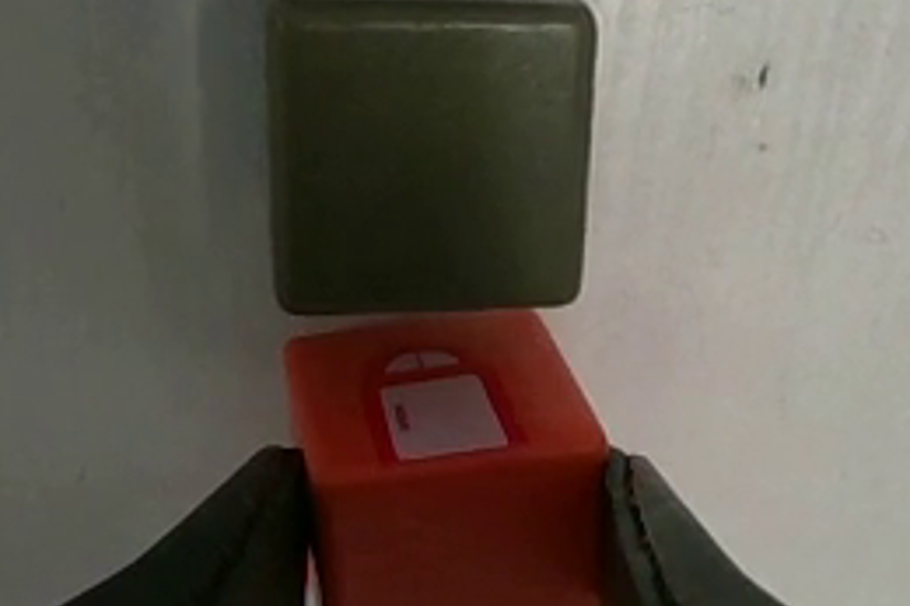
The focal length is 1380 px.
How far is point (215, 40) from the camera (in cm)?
14.4
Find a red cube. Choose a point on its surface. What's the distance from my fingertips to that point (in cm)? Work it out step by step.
Where the fingertips would meet: pixel (457, 485), depth ≈ 14.9 cm
Red cube: pixel (449, 432), depth ≈ 13.3 cm
Forward = object depth − fingertip depth = 13.3 − 14.9 = -1.6 cm
Right of the fingertips ≈ 0.0 cm
Down from the fingertips ≈ -0.7 cm
Distance = √(forward² + right² + down²) = √((-1.6)² + 0.0² + (-0.7)²) = 1.7 cm
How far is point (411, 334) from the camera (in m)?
0.150
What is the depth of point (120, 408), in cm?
16.0
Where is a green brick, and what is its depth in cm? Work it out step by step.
Pixel: (425, 68)
Edge pixels: (271, 133), (589, 133)
Size in pixels = 589 − 271 = 318 px
Real size ≈ 2.8 cm
Distance = focal length × real size ÷ size in pixels = 1380 × 2.8 ÷ 318 = 12.2 cm
